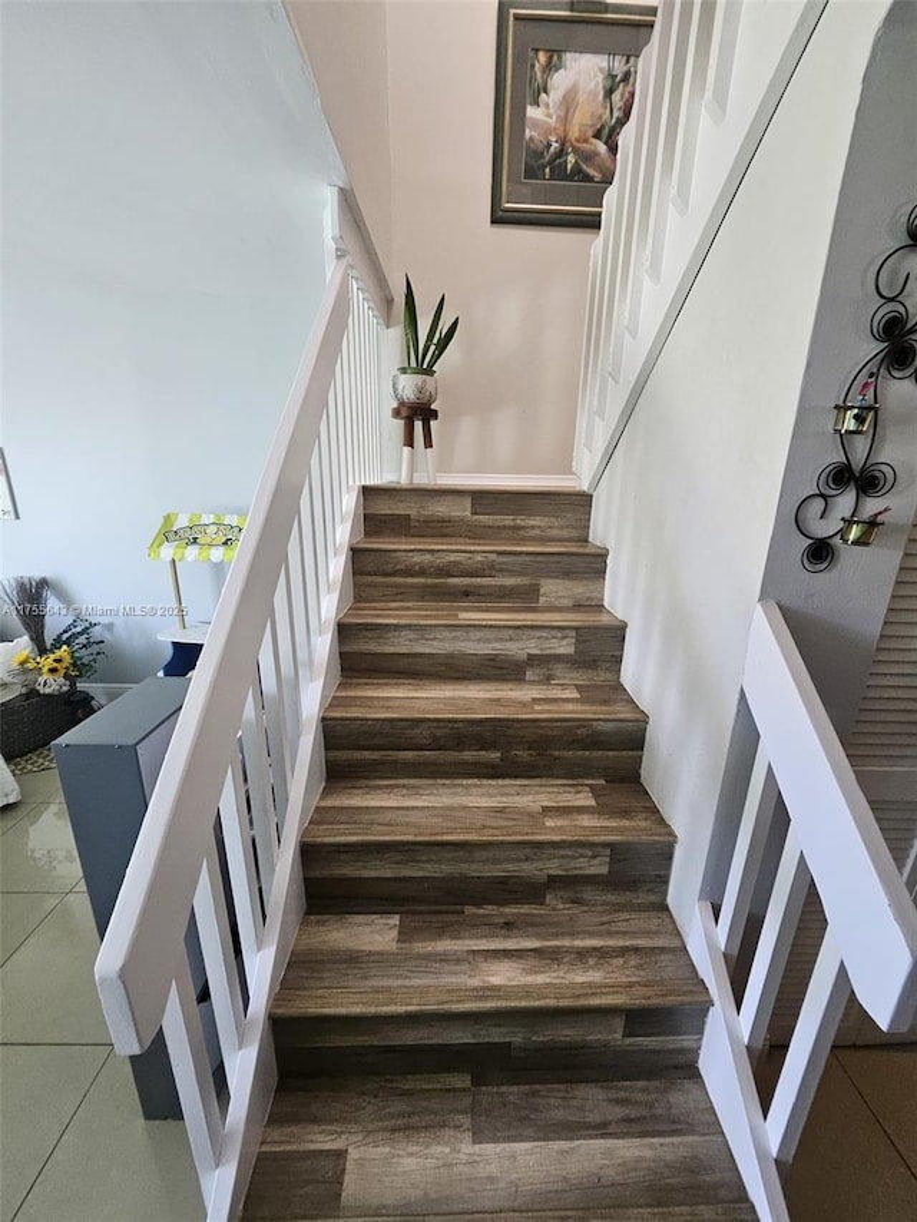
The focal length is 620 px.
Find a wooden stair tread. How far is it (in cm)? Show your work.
Location: (515, 1178)
Opposite edges: (265, 1178), (738, 1178)
Size in the image = 738 - 265 = 473 px
Real size ≈ 83.1 cm
Depth = focal length × real size / size in the image = 620 × 83.1 / 473 = 108.9 cm
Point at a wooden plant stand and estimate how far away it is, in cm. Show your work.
Location: (409, 437)
Opposite edges: (413, 480), (414, 403)
Size in the image = √((414 - 413)² + (480 - 403)²) = 77 px
Real size ≈ 28.9 cm
Depth = focal length × real size / size in the image = 620 × 28.9 / 77 = 232.7 cm
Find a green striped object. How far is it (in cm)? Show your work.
Location: (198, 536)
Opposite edges: (149, 545), (241, 530)
Size in the image = √((241 - 149)² + (545 - 530)²) = 93 px
Real size ≈ 43.2 cm
Depth = focal length × real size / size in the image = 620 × 43.2 / 93 = 288.0 cm
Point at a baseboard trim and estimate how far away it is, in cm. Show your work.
Location: (506, 480)
Opposite edges: (421, 482), (579, 483)
Size in the image = √((579 - 421)² + (483 - 482)²) = 158 px
Real size ≈ 71.1 cm
Depth = focal length × real size / size in the image = 620 × 71.1 / 158 = 279.0 cm
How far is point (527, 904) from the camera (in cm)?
138.9
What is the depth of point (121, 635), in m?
3.210
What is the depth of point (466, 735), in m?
1.508
